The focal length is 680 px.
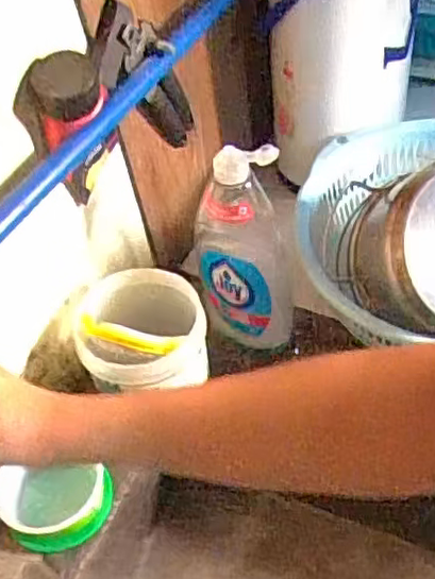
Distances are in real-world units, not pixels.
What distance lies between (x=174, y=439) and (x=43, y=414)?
73 millimetres

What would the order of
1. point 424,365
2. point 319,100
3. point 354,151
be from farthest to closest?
point 319,100, point 354,151, point 424,365

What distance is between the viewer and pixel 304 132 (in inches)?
36.25

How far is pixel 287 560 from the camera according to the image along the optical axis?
2.363 feet

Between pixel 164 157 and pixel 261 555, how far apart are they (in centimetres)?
44.5

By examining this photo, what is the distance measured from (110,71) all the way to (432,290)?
336mm

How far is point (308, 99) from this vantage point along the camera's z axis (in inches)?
34.79

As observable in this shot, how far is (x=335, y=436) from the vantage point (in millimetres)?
356

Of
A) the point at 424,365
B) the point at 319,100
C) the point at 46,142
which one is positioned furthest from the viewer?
the point at 319,100

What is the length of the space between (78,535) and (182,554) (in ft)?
0.52

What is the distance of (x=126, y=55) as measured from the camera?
61.1 centimetres

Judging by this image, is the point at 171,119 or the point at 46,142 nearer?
the point at 46,142

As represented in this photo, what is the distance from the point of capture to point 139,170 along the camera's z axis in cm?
74.0

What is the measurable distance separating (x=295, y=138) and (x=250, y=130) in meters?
0.07

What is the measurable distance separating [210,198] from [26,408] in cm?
30.4

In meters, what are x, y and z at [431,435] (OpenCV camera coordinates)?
(0.110, 0.075, 0.343)

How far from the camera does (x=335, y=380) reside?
360 mm

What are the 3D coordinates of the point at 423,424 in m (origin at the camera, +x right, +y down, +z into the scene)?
(0.106, 0.070, 0.343)

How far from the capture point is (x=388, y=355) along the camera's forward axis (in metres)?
0.36

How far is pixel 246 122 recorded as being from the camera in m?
0.88

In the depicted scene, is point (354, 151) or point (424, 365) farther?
point (354, 151)

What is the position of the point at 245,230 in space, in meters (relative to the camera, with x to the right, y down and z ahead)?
(0.025, -0.053, 0.618)

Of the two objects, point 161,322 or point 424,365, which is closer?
point 424,365
